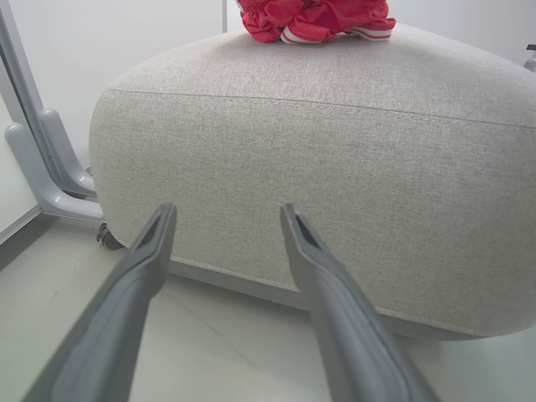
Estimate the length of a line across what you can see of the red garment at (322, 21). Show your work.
Physical span ≈ 18.0 cm
Endpoints: (243, 21), (395, 21)
Span in the image = 395 - 243 = 152 px
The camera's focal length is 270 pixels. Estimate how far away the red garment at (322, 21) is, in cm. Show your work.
Distance = focal length × physical span / span in the image = 270 × 18.0 / 152 = 32.0 cm
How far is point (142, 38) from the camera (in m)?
0.758
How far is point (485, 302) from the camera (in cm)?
24.3
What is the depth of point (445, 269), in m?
0.238
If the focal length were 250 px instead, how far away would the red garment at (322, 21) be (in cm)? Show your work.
Distance = focal length × physical span / span in the image = 250 × 18.0 / 152 = 29.6 cm
